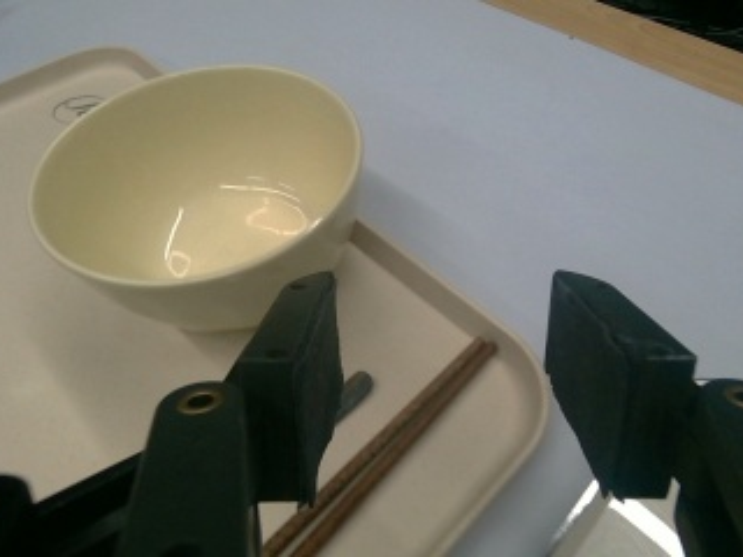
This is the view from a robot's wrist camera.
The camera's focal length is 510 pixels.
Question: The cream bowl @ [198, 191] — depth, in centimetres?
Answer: around 25 centimetres

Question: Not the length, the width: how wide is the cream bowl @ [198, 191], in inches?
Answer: around 4 inches

